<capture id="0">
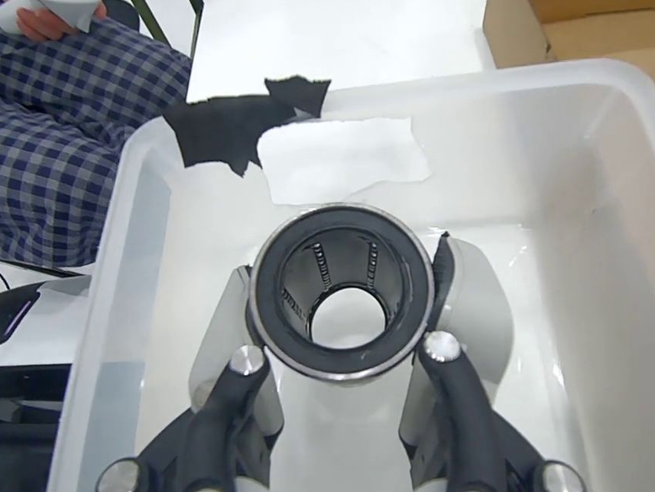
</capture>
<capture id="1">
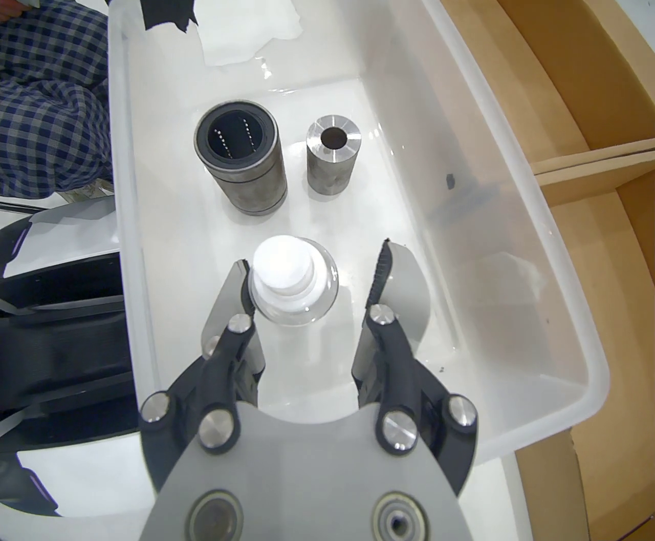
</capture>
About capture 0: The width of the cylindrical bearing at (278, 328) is 5.1 centimetres.
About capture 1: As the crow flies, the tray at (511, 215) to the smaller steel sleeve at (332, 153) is 11.3 centimetres.
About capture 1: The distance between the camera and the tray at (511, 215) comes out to 12.0 centimetres.
